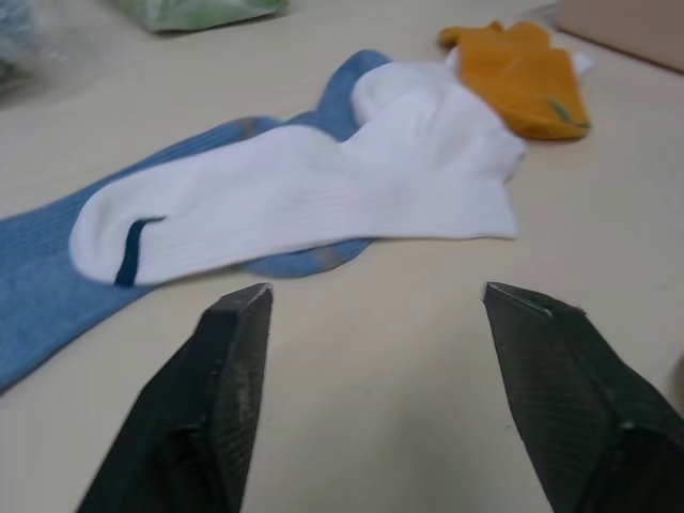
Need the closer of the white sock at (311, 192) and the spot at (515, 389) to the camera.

the spot at (515, 389)

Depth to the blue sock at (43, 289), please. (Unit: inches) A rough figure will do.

around 6 inches

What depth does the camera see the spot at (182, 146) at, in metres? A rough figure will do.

around 0.22 metres

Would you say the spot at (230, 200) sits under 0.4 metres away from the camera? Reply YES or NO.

YES

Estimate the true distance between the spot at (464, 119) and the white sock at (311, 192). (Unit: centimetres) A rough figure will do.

around 10 centimetres

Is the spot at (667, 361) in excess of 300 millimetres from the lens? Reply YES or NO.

NO

